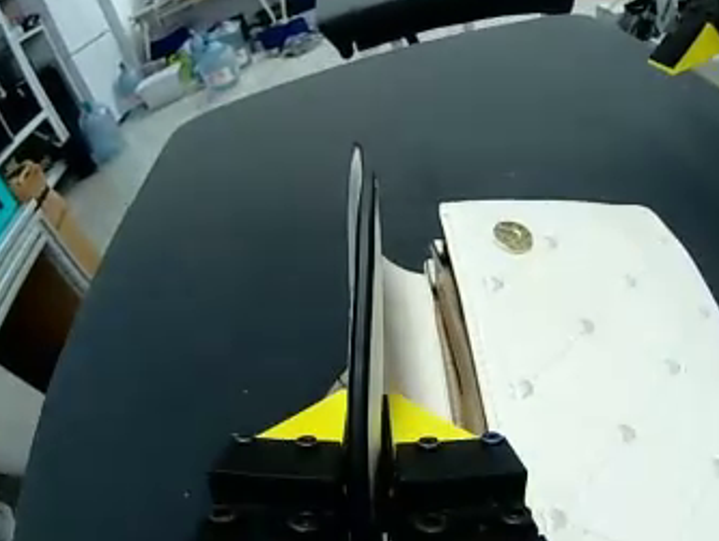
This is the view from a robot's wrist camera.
Operator: What is the range offset of the surface at [470, 59] behind the surface at [588, 123]? Use mm.
Robot: Approximately 165 millimetres.
Operator: What is the range offset of the surface at [233, 9] behind the surface at [696, 251]? Use mm.
Robot: Approximately 3680 millimetres.
Operator: What is the range offset of the surface at [117, 59] behind the surface at [659, 95]? Use mm.
Robot: Approximately 3370 millimetres.
Operator: Estimate the camera's range to the surface at [85, 354]. Use mm.
Robot: Approximately 342 millimetres.
Operator: What distance is there between the surface at [470, 59] and the surface at [233, 9]? Use mm.
Robot: About 4351 millimetres, straight-line.
